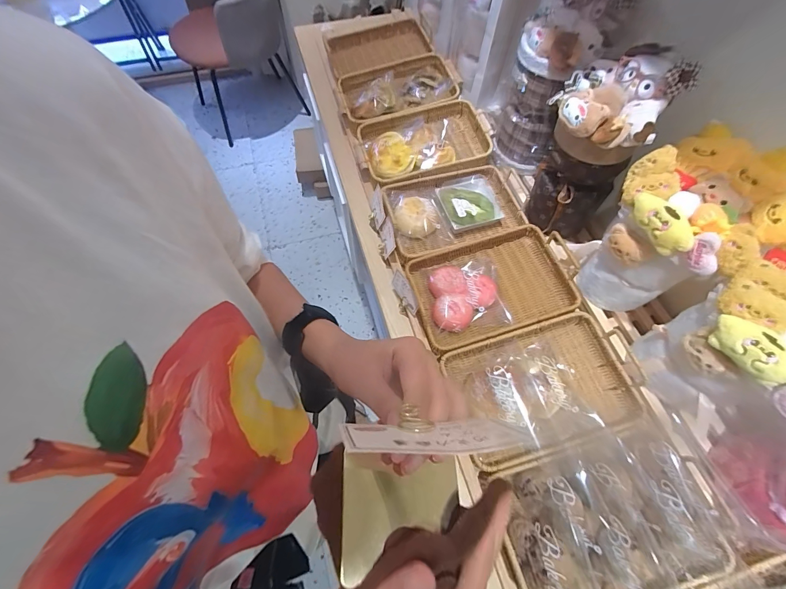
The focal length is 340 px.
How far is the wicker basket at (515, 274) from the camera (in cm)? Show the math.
Endpoints: (419, 318), (565, 271)
Actual size ~ 30.9 cm
Apparent size = sqrt((565 - 419)**2 + (318 - 271)**2) = 153 px
Distance = focal length * actual size / apparent size = 340 * 30.9 / 153 = 68.7 cm
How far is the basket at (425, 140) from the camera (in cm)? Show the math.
Endpoints: (363, 159), (487, 128)
Actual size ~ 32.2 cm
Apparent size = sqrt((487 - 363)**2 + (159 - 128)**2) = 128 px
Distance = focal length * actual size / apparent size = 340 * 32.2 / 128 = 85.5 cm
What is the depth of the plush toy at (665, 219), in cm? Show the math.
Endpoints: (632, 205), (699, 205)
Actual size ~ 9.8 cm
Apparent size = 699 - 632 = 67 px
Distance = focal length * actual size / apparent size = 340 * 9.8 / 67 = 49.7 cm
